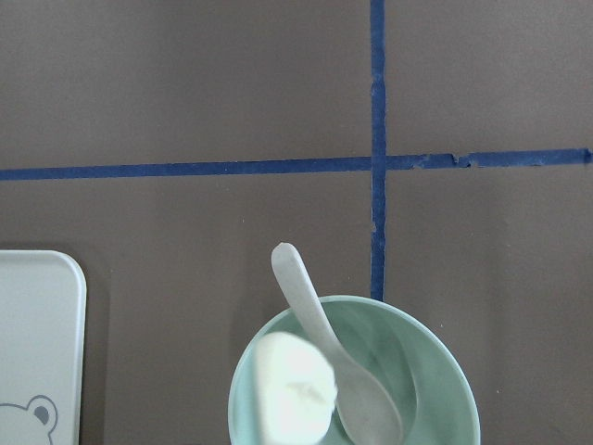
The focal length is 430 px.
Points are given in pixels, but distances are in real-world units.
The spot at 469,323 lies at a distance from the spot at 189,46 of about 292 mm.
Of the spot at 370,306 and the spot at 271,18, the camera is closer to the spot at 370,306.
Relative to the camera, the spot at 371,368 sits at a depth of 272 mm.
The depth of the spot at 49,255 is 351 mm.
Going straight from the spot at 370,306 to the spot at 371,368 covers 58 mm.
